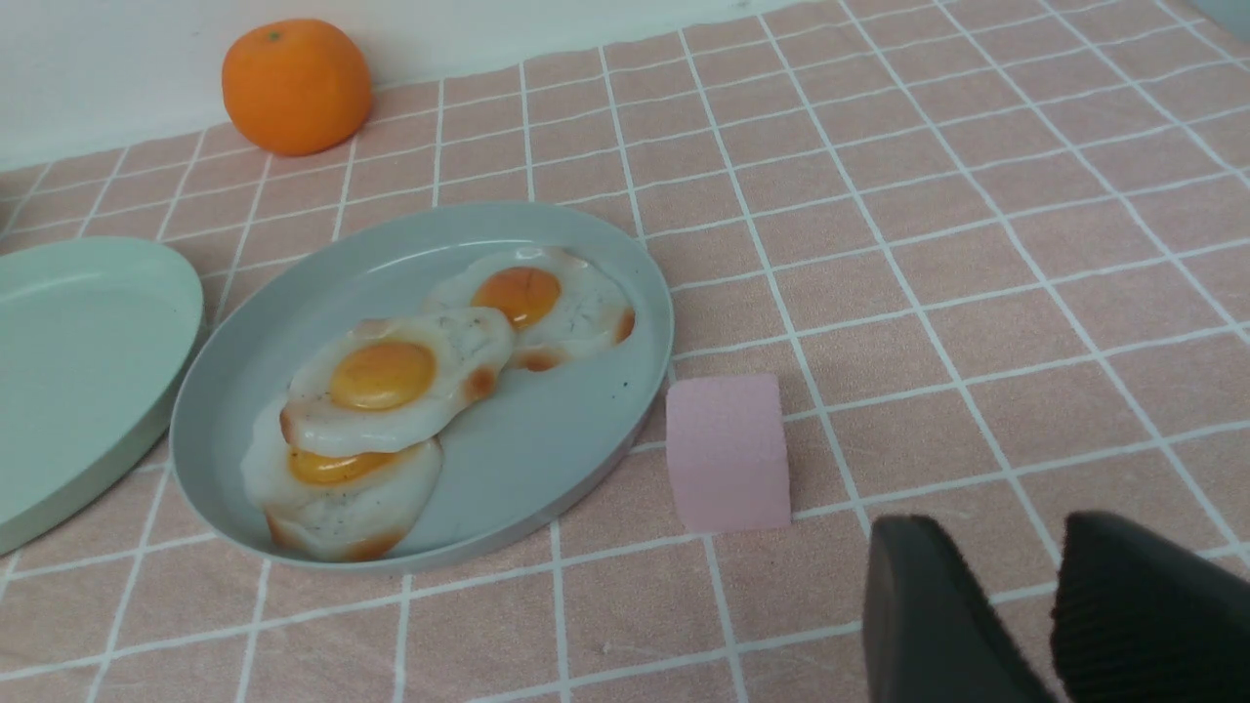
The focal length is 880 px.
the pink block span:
4.7 cm.
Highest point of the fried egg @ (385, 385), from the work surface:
2.4 cm.
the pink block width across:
3.3 cm.
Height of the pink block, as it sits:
4.0 cm.
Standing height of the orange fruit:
5.9 cm.
